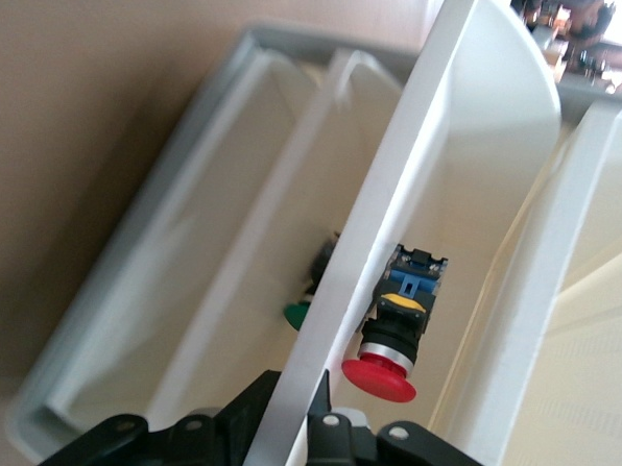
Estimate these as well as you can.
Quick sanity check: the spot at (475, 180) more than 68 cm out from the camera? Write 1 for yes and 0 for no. 0
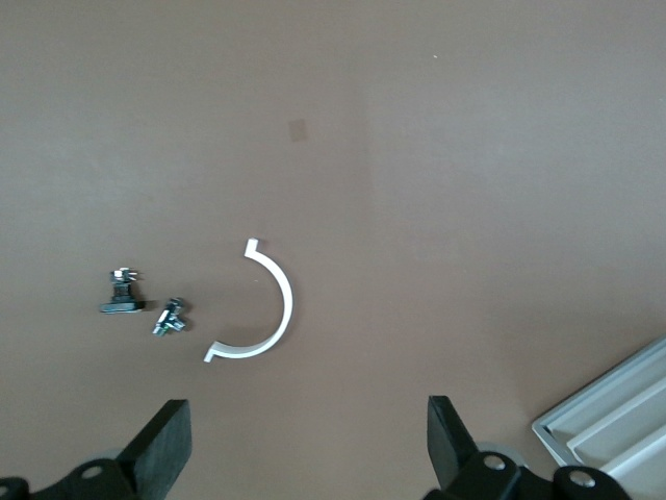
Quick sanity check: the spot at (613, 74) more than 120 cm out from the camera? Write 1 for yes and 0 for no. 0
